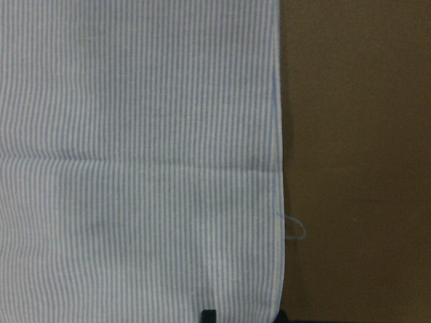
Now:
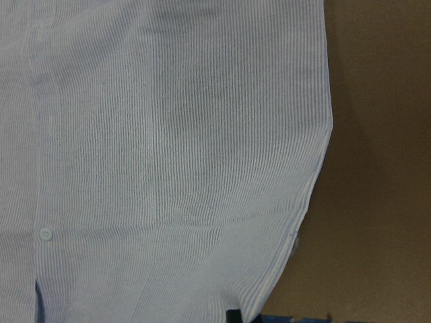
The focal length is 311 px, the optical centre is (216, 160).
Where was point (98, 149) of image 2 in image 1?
out of view
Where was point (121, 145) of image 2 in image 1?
out of view
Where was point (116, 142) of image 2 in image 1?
out of view
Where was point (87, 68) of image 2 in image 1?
out of view
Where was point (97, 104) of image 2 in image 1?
out of view
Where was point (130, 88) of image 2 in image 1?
out of view
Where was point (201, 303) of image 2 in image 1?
out of view
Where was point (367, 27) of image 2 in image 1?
out of view
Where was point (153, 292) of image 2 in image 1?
out of view
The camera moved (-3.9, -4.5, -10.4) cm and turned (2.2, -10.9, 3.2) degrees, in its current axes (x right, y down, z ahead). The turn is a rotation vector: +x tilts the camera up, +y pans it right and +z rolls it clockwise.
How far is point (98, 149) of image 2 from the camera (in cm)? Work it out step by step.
Match in image 1: out of view, so can't triangulate
Depth by eye ≈ 29.7 cm
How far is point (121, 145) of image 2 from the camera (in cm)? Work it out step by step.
Match in image 1: out of view, so can't triangulate
Depth by eye ≈ 29.0 cm
